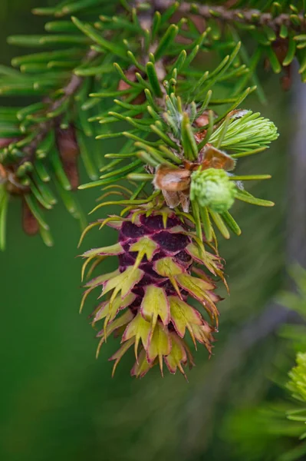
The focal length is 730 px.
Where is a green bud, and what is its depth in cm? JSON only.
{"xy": [212, 189], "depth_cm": 17.0}
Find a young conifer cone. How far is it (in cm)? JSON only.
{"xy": [156, 290], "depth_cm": 18.9}
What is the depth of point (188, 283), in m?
0.190
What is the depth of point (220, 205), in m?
0.170
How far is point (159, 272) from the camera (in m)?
0.188
